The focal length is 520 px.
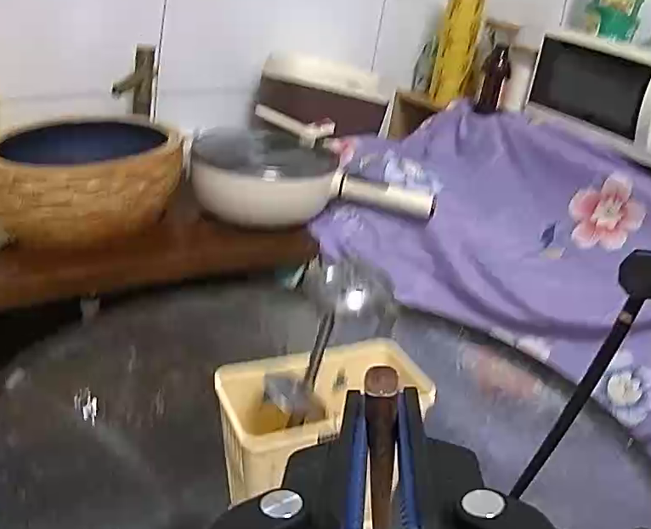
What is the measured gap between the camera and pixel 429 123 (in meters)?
1.310

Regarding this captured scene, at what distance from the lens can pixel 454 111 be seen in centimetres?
128.0

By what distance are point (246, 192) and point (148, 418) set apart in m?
0.469

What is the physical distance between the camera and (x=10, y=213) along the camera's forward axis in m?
0.727

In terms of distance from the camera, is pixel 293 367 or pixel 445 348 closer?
pixel 293 367

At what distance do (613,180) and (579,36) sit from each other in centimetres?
38.0

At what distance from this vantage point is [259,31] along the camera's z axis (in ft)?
3.900

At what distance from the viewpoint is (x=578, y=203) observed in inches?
39.24

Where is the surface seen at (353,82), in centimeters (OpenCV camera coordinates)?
(5.9, -42.0, 115.2)

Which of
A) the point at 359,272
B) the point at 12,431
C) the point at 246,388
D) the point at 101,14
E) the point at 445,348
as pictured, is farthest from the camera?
the point at 101,14

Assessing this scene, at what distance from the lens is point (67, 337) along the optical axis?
0.604 metres

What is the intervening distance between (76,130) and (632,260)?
1.058m

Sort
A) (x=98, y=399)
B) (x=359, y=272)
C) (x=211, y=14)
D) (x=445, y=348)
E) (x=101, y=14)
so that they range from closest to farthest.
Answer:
(x=359, y=272), (x=98, y=399), (x=445, y=348), (x=101, y=14), (x=211, y=14)

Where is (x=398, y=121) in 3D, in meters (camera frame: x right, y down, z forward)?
(0.212, -0.428, 1.507)

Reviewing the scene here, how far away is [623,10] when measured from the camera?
992 mm

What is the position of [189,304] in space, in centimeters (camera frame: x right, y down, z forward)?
(-19.1, 5.5, 71.5)

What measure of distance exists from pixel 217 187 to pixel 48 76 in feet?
1.687

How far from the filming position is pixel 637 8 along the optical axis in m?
0.989

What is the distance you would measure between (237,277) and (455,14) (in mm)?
902

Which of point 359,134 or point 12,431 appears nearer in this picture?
point 12,431

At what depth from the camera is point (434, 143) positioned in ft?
4.175

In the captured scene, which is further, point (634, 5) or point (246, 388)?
point (634, 5)

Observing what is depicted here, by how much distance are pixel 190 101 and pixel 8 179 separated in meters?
0.582
